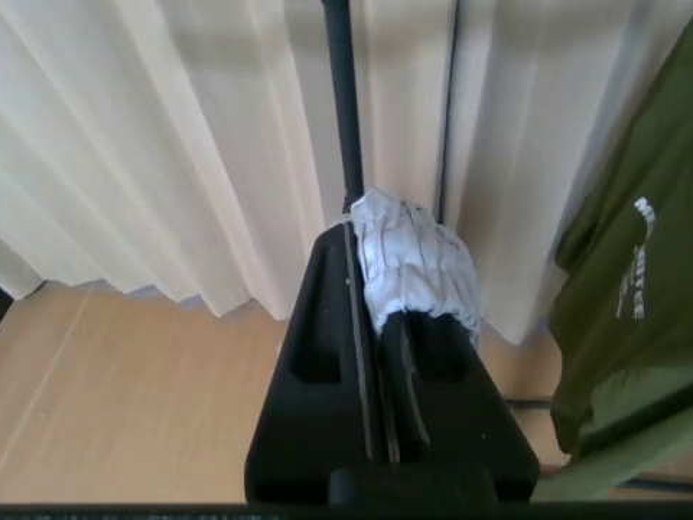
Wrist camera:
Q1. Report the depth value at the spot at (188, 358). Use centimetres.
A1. 135.7 centimetres.

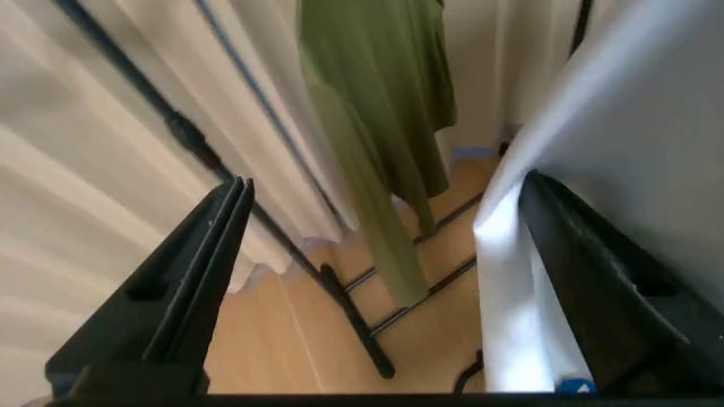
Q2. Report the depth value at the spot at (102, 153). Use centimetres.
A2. 72.9 centimetres.

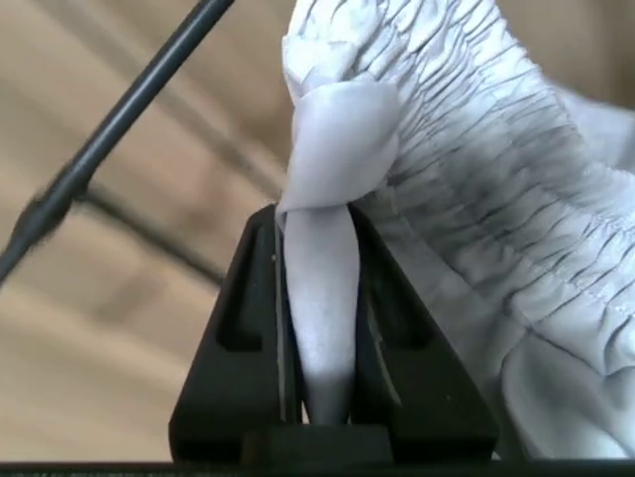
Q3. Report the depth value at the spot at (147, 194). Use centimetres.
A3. 69.6 centimetres.

